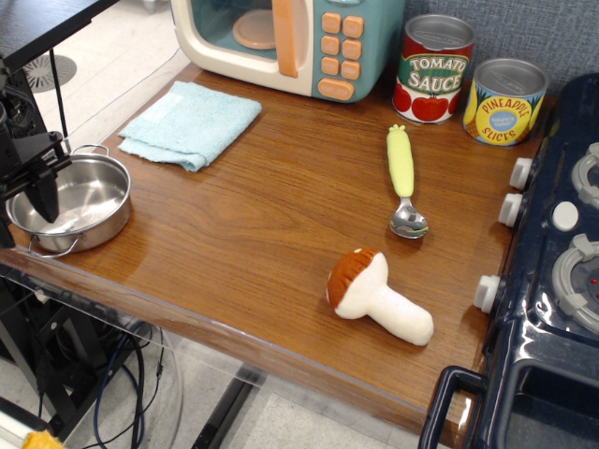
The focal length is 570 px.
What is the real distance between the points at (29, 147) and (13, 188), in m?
0.03
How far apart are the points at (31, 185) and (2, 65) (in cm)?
9.4
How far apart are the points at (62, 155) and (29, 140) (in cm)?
2.6
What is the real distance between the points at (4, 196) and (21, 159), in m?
0.03
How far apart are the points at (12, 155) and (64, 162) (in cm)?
4.9
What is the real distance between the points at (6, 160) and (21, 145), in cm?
2.8
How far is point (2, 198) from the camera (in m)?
0.41
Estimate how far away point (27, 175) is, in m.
0.42
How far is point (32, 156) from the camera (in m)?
0.41
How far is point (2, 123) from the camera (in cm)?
36.9
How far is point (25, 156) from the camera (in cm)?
41.0
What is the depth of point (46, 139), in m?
0.42
